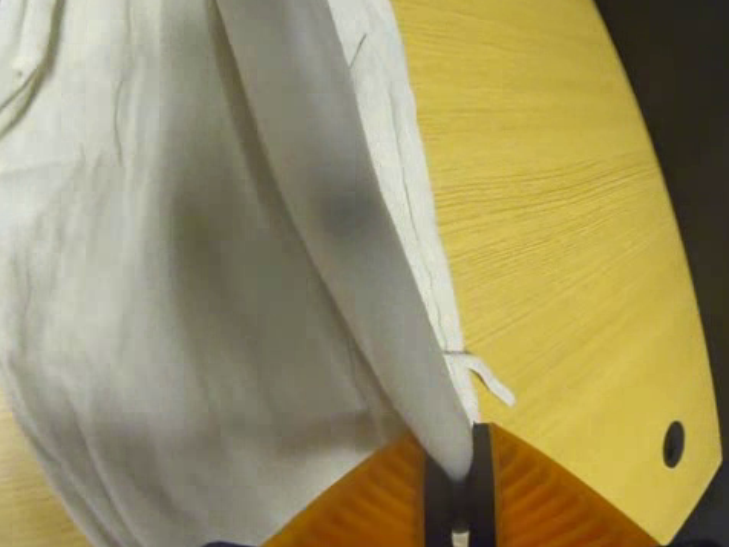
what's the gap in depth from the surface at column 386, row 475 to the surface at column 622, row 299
Approximately 24.3 centimeters
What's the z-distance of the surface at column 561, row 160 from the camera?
Approximately 34.2 centimeters
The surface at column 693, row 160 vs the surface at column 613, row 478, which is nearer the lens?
The surface at column 613, row 478
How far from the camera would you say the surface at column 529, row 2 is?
Approximately 35.5 centimeters
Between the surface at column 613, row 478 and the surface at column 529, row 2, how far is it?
Approximately 47.0 centimeters
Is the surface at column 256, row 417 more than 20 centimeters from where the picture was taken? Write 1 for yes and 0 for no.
0
